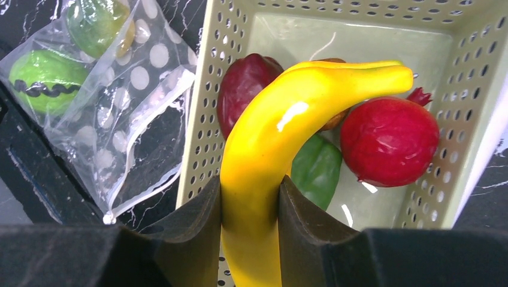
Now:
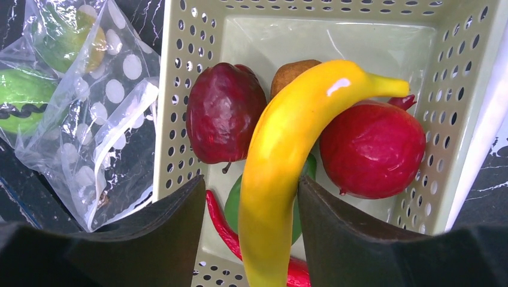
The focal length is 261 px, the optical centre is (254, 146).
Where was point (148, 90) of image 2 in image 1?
[184, 76]
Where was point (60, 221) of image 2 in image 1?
[73, 202]
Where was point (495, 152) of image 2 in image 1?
[500, 152]
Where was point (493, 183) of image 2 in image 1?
[496, 181]
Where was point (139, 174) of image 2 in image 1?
[158, 159]
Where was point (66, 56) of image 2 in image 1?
[100, 41]
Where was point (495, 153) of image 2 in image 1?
[500, 154]
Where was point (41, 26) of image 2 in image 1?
[78, 10]
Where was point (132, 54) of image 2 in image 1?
[159, 43]
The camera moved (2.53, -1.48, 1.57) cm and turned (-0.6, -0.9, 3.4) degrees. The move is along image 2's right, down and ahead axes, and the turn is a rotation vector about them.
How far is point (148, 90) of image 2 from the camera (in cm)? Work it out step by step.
Same point in image 1: (184, 76)
Lens distortion: small
Corrected for the turn = (184, 76) rotated by (0.6, 0.9, -3.4) degrees = (184, 78)
Disparity in x = 184 - 148 = 36 px
Pixels from centre = 184 - 254 = -70 px
Depth = (focal length * move right - pixels from centre * move ahead) / disparity = (261 * 2.53 - (-70) * 1.57) / 36 = (660.33 - (-109.9)) / 36 = 770.23 / 36 = 21.4 cm
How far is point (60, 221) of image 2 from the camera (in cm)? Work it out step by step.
Same point in image 1: (73, 202)
Lens distortion: small
Corrected for the turn = (73, 202) rotated by (0.6, 0.9, -3.4) degrees = (83, 209)
Disparity in x = 83 - 60 = 23 px
Pixels from centre = 83 - 254 = -171 px
Depth = (focal length * move right - pixels from centre * move ahead) / disparity = (261 * 2.53 - (-171) * 1.57) / 23 = (660.33 - (-268.47)) / 23 = 928.8 / 23 = 40.4 cm
